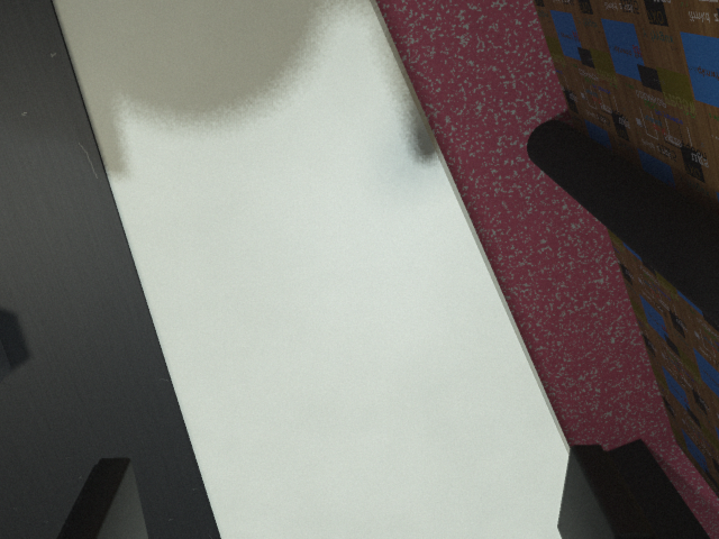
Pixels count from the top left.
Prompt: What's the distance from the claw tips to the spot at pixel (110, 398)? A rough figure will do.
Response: Something like 0.18 m.

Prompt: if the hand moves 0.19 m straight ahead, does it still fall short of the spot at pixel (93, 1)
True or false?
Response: false

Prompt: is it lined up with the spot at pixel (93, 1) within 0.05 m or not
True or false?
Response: false

